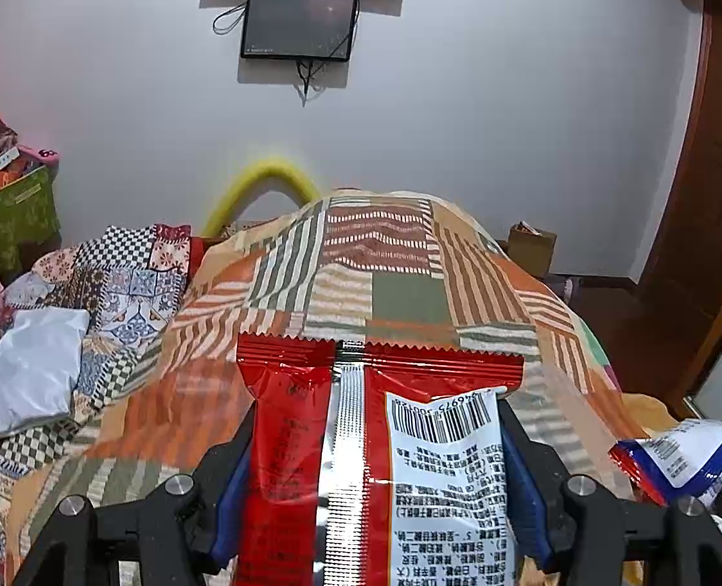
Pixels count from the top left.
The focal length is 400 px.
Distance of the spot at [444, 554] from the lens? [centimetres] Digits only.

7

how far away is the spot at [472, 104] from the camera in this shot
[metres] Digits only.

1.48

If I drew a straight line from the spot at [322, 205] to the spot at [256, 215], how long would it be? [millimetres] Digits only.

901

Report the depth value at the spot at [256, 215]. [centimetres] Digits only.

156

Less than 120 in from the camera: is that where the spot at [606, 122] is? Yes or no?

yes

